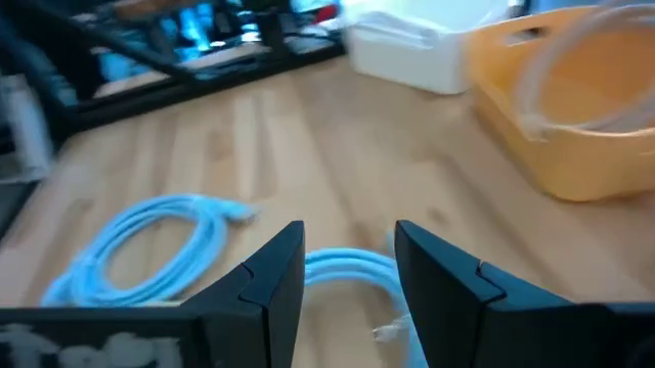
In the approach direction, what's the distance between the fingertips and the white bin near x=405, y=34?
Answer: 0.34 metres.
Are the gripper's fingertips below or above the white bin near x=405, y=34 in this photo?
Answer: Below.
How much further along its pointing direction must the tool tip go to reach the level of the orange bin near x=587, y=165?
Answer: 0.13 metres.
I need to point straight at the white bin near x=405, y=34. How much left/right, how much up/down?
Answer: 0.08 metres right / 0.08 metres up.
